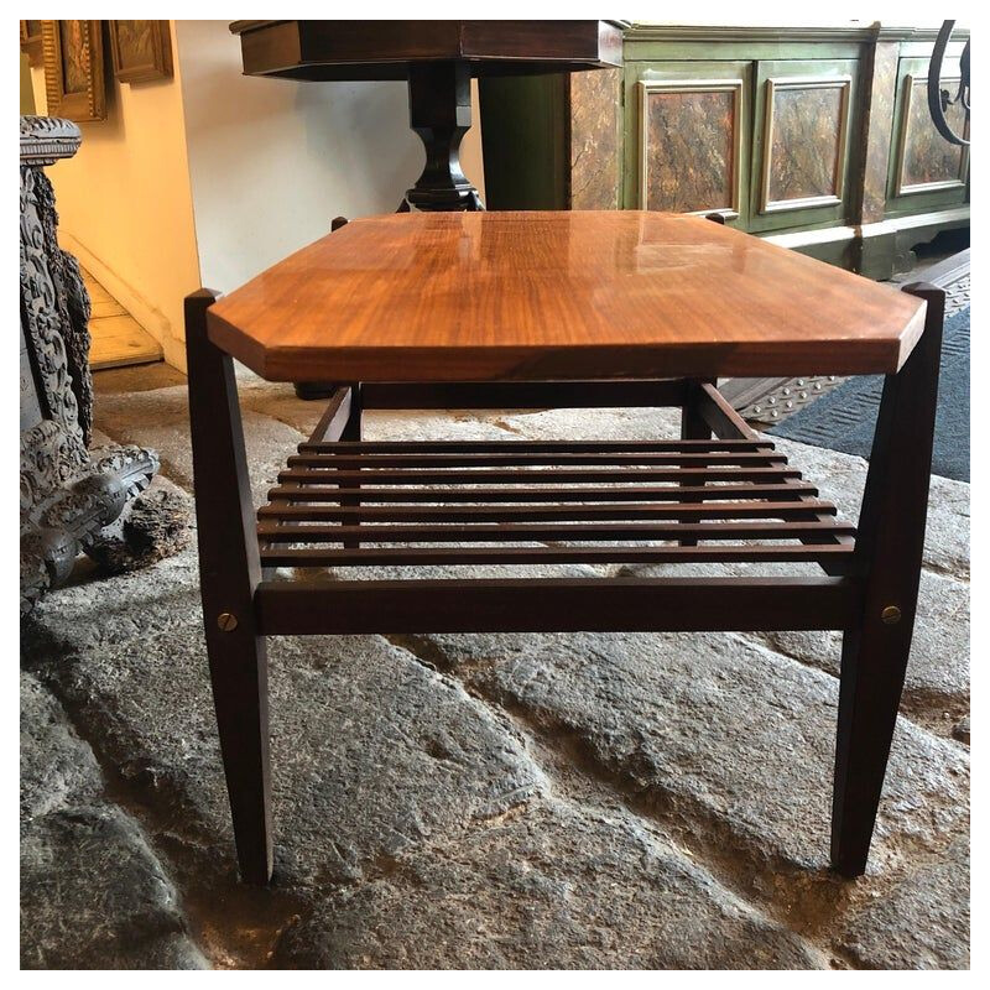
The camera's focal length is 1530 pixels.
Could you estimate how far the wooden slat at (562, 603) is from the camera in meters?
1.000 metres

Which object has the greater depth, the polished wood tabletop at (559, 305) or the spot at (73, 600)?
the spot at (73, 600)

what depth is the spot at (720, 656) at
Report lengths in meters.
1.341 metres

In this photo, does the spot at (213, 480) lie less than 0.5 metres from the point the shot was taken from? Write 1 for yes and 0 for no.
0

